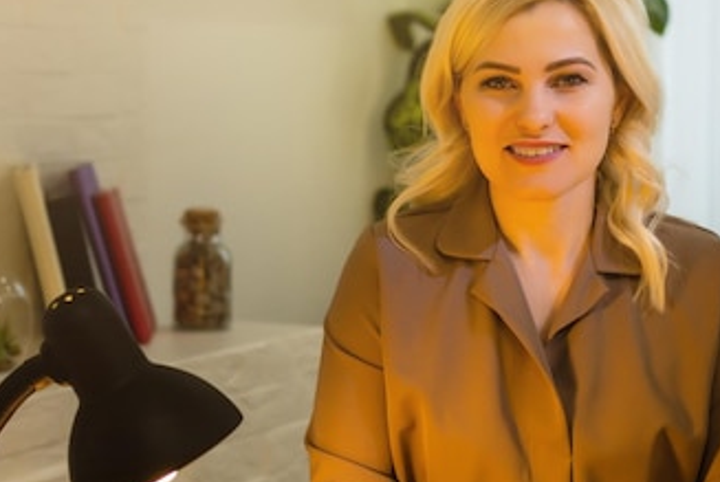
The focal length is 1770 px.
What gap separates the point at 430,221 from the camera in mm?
2074

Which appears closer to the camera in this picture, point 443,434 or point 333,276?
point 443,434

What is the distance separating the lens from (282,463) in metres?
3.12

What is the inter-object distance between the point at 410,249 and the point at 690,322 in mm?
329

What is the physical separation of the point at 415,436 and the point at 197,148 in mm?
1484

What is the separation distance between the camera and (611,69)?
2.03 m

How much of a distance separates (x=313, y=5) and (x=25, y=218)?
37.2 inches

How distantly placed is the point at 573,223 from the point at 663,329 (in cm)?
16

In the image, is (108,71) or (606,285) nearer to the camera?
(606,285)

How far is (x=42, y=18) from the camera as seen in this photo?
2980 millimetres

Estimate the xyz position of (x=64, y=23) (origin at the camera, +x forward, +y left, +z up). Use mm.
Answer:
(3027, 496, 367)

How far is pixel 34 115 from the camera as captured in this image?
2.98 meters

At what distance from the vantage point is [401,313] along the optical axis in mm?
1993

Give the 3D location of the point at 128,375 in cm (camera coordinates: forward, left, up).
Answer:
(147, 19, -11)

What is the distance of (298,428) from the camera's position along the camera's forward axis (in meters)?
3.15

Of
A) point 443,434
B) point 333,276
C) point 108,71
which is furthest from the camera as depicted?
point 333,276

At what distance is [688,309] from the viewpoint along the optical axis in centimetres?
198

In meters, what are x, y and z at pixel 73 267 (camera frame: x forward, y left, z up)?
(2.96, 0.47, -0.04)

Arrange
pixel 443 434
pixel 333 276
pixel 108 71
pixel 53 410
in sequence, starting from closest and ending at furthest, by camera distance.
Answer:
1. pixel 443 434
2. pixel 53 410
3. pixel 108 71
4. pixel 333 276

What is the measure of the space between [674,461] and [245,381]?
1.16 meters

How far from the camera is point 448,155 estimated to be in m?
2.08

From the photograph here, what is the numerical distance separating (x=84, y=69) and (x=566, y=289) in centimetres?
134
